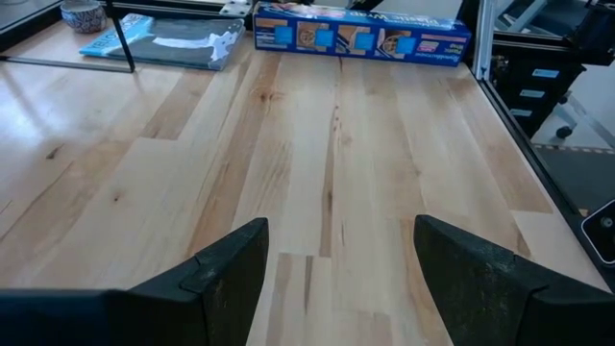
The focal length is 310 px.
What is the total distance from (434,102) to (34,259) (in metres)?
0.470

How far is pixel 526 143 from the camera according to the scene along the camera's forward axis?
38.3 centimetres

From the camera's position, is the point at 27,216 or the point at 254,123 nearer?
the point at 27,216

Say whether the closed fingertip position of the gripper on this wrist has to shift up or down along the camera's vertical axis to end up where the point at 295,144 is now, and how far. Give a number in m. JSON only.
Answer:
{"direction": "up", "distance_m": 0.055}

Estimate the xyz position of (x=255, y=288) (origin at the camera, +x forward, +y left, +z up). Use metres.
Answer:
(0.092, 0.016, -0.033)

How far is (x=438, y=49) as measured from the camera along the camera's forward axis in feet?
1.666

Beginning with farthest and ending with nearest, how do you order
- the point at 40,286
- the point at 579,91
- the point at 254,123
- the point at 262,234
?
the point at 579,91, the point at 254,123, the point at 40,286, the point at 262,234

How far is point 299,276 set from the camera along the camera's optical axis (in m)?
0.242

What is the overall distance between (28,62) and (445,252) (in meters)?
0.594

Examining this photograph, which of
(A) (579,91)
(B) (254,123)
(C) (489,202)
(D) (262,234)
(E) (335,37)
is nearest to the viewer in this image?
(D) (262,234)

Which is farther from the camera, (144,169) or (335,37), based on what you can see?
(335,37)

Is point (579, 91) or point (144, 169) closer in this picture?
point (144, 169)

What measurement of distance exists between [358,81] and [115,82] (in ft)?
1.120

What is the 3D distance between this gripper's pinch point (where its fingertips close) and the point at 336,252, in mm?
156

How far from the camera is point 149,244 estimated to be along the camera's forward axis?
252mm

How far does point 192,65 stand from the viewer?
461mm

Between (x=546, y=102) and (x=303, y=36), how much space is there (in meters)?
0.511

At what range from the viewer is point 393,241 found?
0.270m

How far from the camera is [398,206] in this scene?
11.79 inches

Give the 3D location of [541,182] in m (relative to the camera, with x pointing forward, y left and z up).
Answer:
(0.337, -0.253, -0.006)

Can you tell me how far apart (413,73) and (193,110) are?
13.43 inches

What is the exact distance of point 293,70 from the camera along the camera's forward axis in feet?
1.562

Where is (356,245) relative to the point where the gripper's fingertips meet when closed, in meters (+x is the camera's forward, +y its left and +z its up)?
(0.155, -0.029, -0.040)

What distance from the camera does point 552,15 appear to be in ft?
4.800

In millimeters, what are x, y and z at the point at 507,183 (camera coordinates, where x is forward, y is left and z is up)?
(332, -213, -7)

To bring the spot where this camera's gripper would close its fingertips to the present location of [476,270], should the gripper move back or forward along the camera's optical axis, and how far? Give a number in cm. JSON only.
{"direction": "back", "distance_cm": 3.9}

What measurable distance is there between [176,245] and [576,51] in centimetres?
73.1
